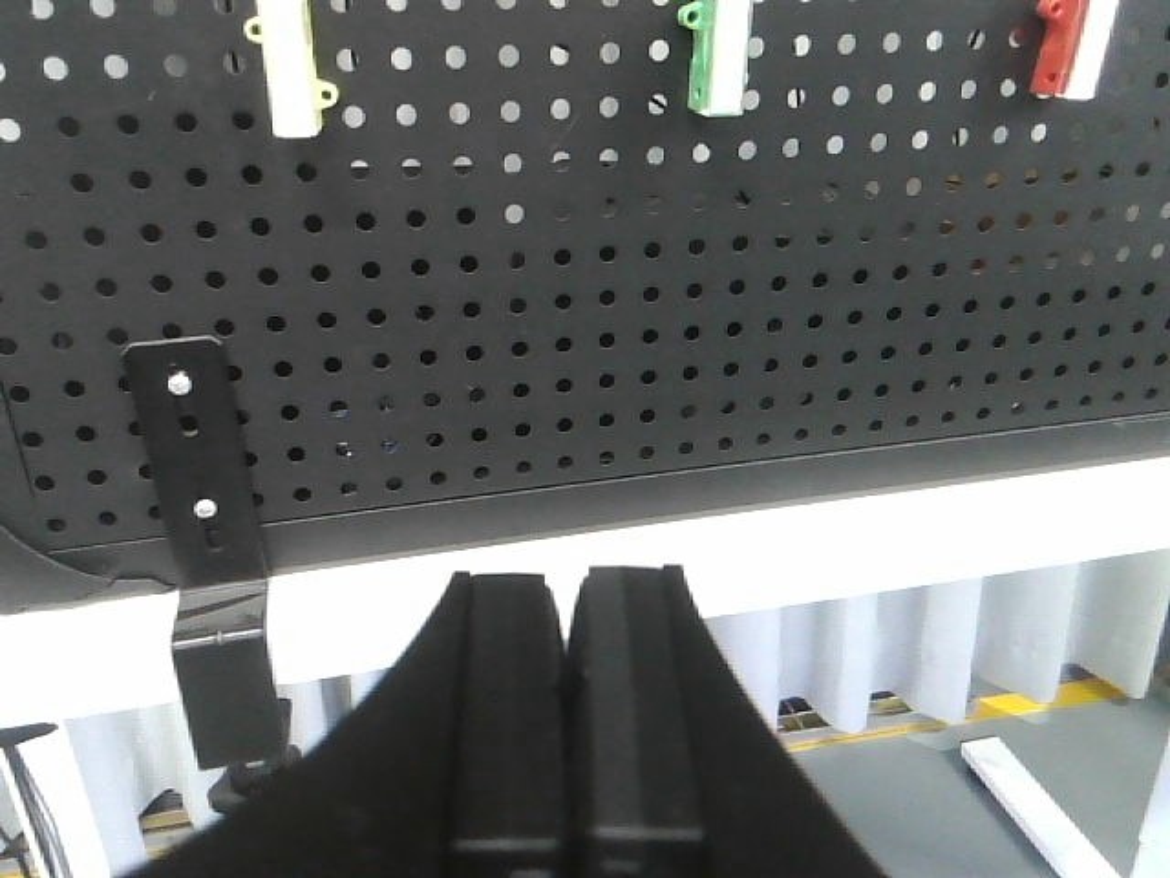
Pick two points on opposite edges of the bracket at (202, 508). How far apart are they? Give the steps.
True size ~ 14.7 cm
Opposite edges: (175, 341), (244, 762)
Size in pixels = sqrt((244 - 175)**2 + (762 - 341)**2) = 427 px
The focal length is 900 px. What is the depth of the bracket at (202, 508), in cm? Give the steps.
Distance from the camera = focal length * true size / size in pixels = 900 * 14.7 / 427 = 31.0 cm
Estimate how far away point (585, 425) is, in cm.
33.0
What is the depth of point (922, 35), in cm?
29.8
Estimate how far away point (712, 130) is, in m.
0.296
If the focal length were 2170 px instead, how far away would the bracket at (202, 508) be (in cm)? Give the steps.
Distance from the camera = focal length * true size / size in pixels = 2170 * 14.7 / 427 = 74.7 cm
